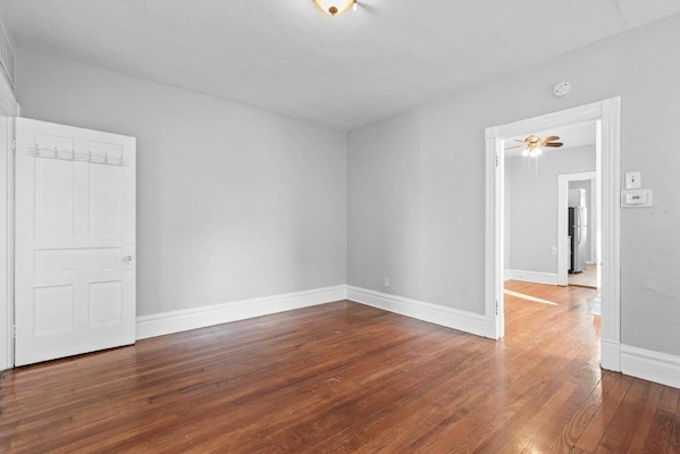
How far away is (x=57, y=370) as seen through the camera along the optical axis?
9.70ft

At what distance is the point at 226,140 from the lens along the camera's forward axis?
4.36m

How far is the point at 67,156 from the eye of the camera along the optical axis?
3217mm

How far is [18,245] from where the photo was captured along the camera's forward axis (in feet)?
9.84

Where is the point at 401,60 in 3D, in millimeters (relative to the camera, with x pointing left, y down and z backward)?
(-598, -1619, -3246)

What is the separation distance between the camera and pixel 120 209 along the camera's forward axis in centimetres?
349

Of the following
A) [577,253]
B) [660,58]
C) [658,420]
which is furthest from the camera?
[577,253]

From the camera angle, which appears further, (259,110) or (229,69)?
(259,110)

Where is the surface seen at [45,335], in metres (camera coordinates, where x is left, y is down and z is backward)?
(2.65, 0.97, -3.12)

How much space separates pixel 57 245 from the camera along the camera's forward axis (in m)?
3.16

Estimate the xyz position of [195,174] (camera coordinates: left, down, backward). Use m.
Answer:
(1.75, -0.64, -4.13)

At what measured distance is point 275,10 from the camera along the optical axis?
251 cm

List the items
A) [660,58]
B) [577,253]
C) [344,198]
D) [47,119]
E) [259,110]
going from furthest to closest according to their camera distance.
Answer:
1. [577,253]
2. [344,198]
3. [259,110]
4. [47,119]
5. [660,58]

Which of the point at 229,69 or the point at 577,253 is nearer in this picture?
the point at 229,69

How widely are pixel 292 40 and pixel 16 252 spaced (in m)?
3.02

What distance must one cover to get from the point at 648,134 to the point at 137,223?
485 cm

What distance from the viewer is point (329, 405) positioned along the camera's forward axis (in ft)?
7.70

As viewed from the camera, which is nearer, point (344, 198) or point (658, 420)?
point (658, 420)

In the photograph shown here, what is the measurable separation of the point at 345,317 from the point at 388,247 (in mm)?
1159

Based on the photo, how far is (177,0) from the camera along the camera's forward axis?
2.42 meters

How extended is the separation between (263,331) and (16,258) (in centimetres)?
235

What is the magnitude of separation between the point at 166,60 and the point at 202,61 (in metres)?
0.35

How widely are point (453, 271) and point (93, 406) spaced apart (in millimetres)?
3547
